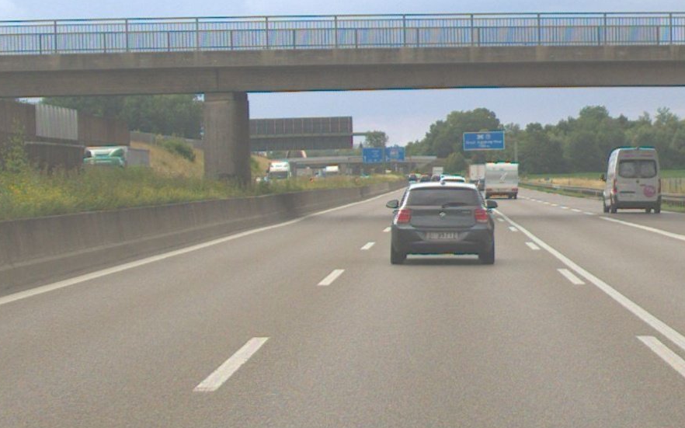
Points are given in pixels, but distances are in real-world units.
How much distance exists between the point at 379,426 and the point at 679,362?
18.8 ft

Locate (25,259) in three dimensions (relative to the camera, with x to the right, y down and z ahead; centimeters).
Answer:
(-429, 62, 3628)

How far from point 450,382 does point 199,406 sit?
2368 millimetres

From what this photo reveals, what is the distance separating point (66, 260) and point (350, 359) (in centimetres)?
1801

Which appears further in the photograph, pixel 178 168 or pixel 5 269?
pixel 178 168

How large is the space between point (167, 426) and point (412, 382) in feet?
11.4

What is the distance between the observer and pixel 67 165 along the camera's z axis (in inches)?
1930

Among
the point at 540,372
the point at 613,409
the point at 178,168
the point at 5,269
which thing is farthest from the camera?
the point at 178,168

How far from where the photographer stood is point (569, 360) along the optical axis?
853 inches

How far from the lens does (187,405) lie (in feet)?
57.7

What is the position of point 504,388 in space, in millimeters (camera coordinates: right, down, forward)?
(1155, 1236, 18933)

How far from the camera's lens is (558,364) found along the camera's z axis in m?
21.2

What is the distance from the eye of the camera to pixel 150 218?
166 ft

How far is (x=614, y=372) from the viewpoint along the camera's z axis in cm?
2025

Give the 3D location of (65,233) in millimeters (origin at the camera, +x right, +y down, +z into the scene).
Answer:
(-4133, 291, 40039)

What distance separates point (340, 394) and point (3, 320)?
10.1m

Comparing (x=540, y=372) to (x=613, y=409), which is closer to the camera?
(x=613, y=409)

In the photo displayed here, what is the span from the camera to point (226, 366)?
21.1m

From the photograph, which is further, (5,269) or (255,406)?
(5,269)

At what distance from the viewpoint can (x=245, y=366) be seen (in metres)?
21.0

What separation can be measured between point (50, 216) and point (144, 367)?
19.1 m

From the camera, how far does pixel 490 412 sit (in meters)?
17.0

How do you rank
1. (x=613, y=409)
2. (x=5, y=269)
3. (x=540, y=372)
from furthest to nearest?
(x=5, y=269) > (x=540, y=372) > (x=613, y=409)
